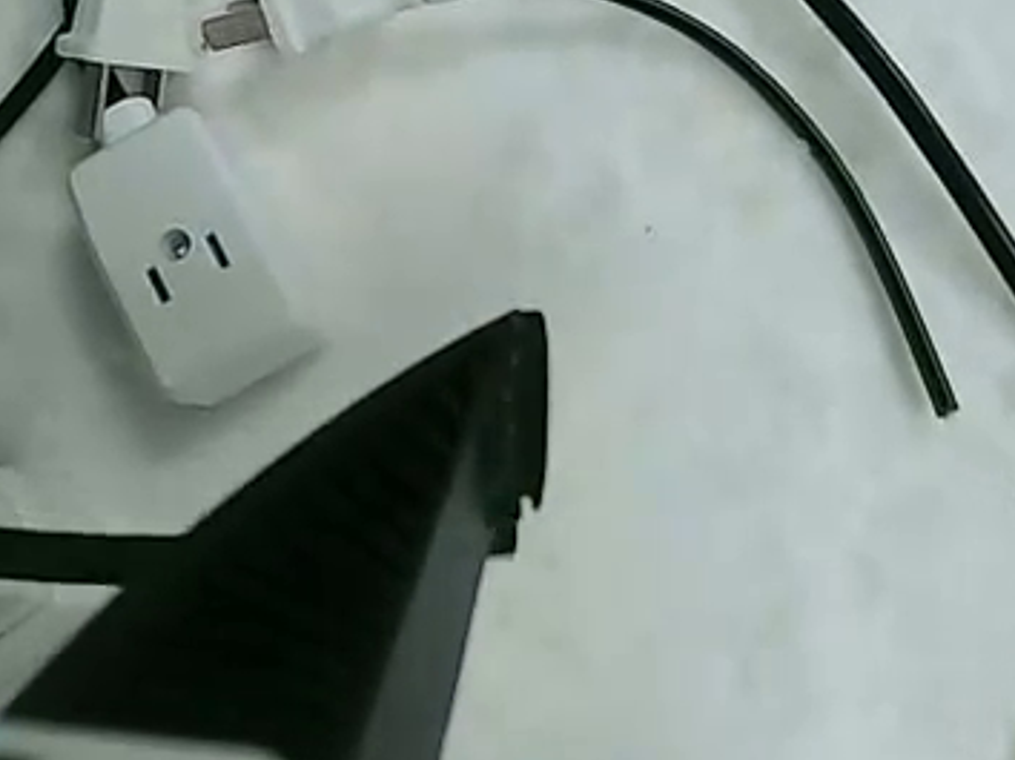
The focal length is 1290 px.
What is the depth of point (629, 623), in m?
0.23
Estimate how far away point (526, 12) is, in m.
0.25
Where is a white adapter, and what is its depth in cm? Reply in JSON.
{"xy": [173, 230], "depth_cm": 23.1}
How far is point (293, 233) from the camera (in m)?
0.25
